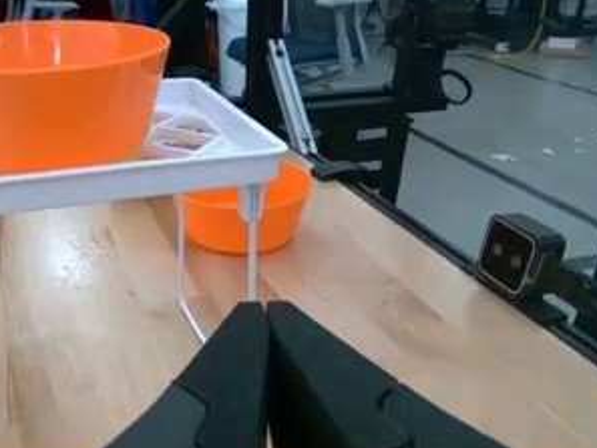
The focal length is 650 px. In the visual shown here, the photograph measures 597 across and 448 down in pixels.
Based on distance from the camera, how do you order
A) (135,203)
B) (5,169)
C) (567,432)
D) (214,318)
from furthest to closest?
(135,203)
(214,318)
(567,432)
(5,169)

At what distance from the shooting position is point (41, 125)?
0.234m

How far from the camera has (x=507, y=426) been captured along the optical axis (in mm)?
355

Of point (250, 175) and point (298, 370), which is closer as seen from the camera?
point (298, 370)

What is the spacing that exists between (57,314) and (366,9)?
11.190 ft

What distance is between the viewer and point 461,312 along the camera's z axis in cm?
45.7

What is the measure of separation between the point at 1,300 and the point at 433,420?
1.368 feet

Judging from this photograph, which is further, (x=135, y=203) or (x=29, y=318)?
(x=135, y=203)

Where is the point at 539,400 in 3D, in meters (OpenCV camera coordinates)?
(0.130, 0.097, 0.378)

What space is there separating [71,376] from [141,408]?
0.166 feet

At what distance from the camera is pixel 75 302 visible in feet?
1.406

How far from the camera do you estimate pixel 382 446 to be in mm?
63

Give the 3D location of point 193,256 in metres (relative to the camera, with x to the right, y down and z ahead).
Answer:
(-0.083, 0.025, 0.503)

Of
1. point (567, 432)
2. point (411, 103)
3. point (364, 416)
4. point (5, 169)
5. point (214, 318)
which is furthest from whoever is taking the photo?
point (411, 103)

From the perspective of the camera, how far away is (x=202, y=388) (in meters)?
0.073

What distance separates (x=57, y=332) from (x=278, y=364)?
0.344 meters

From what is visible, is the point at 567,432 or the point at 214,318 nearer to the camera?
the point at 567,432

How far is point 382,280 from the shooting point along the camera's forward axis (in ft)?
1.601

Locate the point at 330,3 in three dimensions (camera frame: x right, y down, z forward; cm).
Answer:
(15.3, -115.7, 344.9)

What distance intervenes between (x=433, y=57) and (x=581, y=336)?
21.22 inches

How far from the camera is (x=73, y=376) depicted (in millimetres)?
358

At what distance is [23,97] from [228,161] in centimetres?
8.2

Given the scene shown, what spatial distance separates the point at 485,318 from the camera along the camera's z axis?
45.5cm
